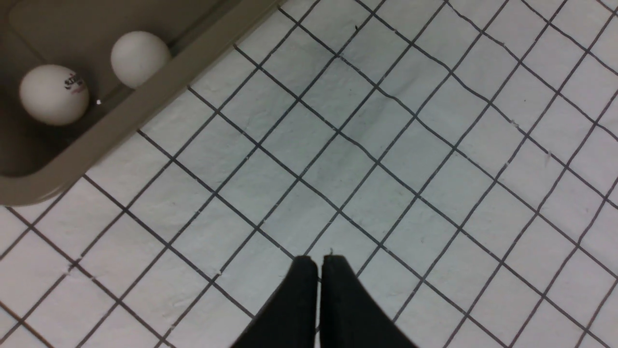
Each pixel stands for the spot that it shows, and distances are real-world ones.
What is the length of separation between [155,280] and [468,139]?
0.253 metres

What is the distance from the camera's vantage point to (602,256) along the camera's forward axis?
0.335 meters

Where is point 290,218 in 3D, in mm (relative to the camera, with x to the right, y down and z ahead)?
(-15, 28, 315)

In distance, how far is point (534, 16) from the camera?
14.45 inches

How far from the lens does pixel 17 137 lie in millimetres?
265

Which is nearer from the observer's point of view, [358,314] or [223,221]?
[358,314]

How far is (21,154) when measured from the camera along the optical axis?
250mm

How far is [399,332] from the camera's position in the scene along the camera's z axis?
0.261ft

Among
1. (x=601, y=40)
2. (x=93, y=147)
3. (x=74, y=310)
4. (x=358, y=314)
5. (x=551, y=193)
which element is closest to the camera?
(x=358, y=314)

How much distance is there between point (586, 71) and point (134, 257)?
383 millimetres

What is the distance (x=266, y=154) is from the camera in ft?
1.056

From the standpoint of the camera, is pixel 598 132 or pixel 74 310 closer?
pixel 74 310

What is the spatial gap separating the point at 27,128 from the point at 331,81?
0.212m

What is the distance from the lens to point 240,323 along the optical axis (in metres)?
0.298

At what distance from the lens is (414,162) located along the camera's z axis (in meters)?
0.332

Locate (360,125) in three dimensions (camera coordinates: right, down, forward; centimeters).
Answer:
(3.8, -4.2, 33.3)

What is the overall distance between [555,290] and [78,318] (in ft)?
1.105

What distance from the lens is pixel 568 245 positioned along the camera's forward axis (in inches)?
13.12

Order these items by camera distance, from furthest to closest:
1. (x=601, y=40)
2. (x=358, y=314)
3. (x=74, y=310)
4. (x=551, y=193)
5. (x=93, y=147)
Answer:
1. (x=601, y=40)
2. (x=551, y=193)
3. (x=74, y=310)
4. (x=93, y=147)
5. (x=358, y=314)

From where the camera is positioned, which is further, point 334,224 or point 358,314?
point 334,224

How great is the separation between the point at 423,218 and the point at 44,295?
26.6cm

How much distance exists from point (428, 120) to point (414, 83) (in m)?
0.032

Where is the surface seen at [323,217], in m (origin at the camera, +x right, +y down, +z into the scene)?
(0.009, 0.027, 0.317)
